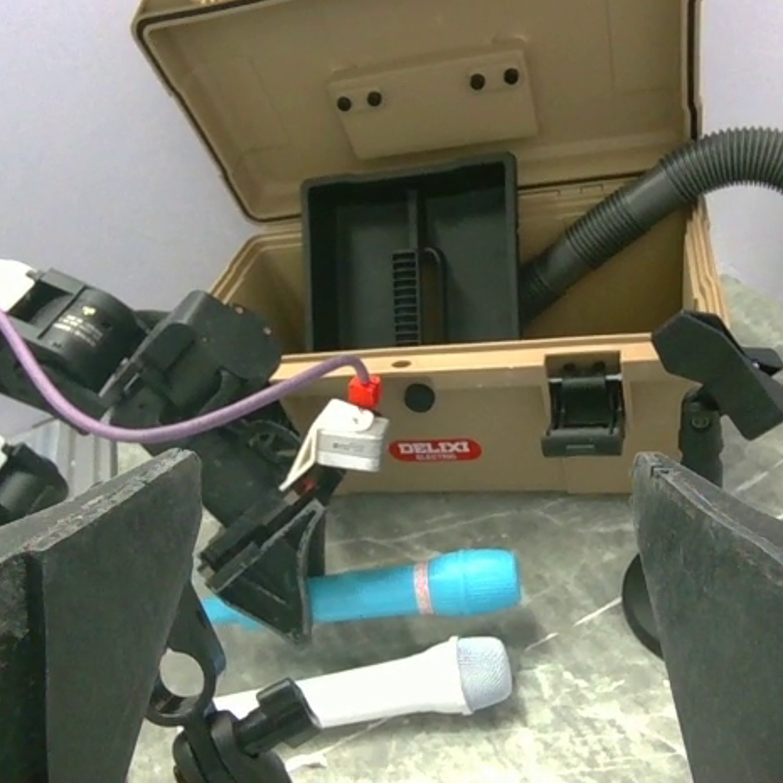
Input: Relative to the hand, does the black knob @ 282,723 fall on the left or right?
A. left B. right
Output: A
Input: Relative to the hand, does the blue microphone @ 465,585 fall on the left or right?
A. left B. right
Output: B
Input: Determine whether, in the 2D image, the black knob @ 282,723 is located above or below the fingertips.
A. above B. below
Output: B
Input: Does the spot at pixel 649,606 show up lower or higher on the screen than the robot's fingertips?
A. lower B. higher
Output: A
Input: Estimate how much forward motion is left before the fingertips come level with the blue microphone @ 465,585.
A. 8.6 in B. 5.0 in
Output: B
